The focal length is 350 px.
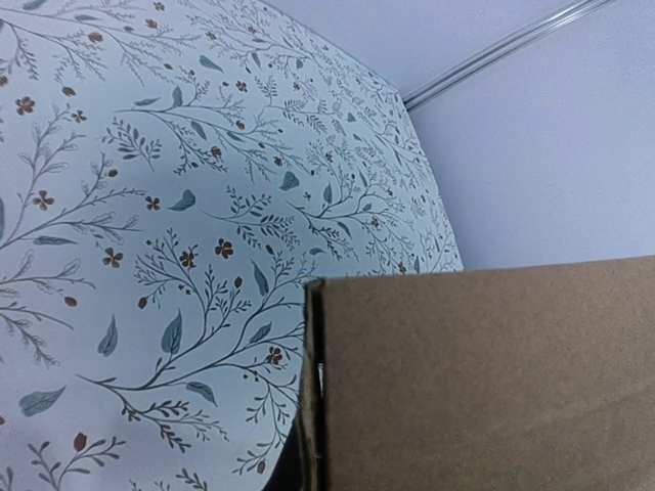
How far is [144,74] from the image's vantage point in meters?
0.266

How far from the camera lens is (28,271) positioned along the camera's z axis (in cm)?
15.6

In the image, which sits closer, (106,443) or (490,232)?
(106,443)

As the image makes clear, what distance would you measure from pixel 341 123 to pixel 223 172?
25.5 centimetres

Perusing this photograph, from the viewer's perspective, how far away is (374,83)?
2.240ft

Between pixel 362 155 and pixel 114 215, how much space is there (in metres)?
0.377

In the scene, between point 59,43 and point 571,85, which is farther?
point 571,85

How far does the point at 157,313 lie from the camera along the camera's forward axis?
214 millimetres

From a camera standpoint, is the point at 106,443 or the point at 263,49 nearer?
the point at 106,443

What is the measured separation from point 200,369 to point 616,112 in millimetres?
818

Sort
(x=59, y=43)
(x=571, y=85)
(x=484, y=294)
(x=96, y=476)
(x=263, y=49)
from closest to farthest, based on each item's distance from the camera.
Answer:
(x=484, y=294) → (x=96, y=476) → (x=59, y=43) → (x=263, y=49) → (x=571, y=85)

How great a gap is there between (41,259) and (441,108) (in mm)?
844

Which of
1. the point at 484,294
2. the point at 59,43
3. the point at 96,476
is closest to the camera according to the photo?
the point at 484,294

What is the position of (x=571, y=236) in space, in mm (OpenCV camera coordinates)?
(489, -7, 573)

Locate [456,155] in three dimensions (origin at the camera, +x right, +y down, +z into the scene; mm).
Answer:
(308, -196, 756)

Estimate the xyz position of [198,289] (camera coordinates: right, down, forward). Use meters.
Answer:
(-0.093, 0.036, 0.244)

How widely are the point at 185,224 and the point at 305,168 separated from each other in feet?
0.584

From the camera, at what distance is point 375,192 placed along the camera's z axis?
49.6 centimetres

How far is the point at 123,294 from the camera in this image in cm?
20.1

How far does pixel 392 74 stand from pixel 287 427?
2.427 ft

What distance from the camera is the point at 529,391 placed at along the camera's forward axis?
47 mm

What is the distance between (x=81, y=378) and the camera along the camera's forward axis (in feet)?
0.526

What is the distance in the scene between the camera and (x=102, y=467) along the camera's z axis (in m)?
0.146
